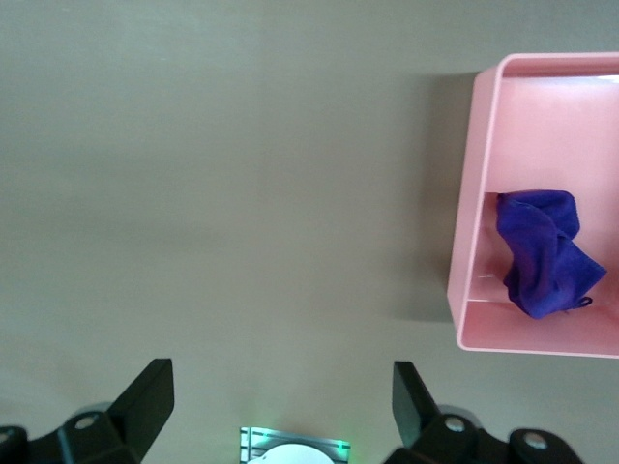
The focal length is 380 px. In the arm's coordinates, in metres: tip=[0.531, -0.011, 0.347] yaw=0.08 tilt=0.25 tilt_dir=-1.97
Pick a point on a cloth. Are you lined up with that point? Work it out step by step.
Cloth: pixel (542, 251)
Going straight down, the gripper lands at: (331, 191)
Offset right in the picture ≈ 0.256 m
Offset up in the picture ≈ -0.062 m
Picture right, in the arm's axes = (cos(yaw), sin(yaw)) = (cos(0.08), sin(0.08)) = (0.997, 0.080)
Picture up, in the arm's axes = (-sin(yaw), cos(yaw)) = (-0.080, 0.997)
Move = offset right · picture right + offset up · picture up = 0.256 · (0.997, 0.080) + (-0.062) · (-0.080, 0.997) = (0.260, -0.041) m
Goal = tip + move = (0.531, -0.011) + (0.260, -0.041) = (0.791, -0.052) m
Length of the move = √(0.260² + (-0.041)²) = 0.263 m
Lined up (within 0.02 m)? 0.263 ≥ 0.02, so no
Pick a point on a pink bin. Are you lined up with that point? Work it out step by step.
Pink bin: pixel (469, 251)
Going straight down, the gripper lands at: (331, 191)
Offset right in the picture ≈ 0.159 m
Offset up in the picture ≈ -0.049 m
Picture right, in the arm's axes = (cos(yaw), sin(yaw)) = (cos(0.08), sin(0.08)) = (0.997, 0.080)
Picture up, in the arm's axes = (-sin(yaw), cos(yaw)) = (-0.080, 0.997)
Move = offset right · picture right + offset up · picture up = 0.159 · (0.997, 0.080) + (-0.049) · (-0.080, 0.997) = (0.162, -0.036) m
Goal = tip + move = (0.531, -0.011) + (0.162, -0.036) = (0.693, -0.047) m
Length of the move = √(0.162² + (-0.036)²) = 0.166 m
Lined up (within 0.02 m)? 0.166 ≥ 0.02, so no
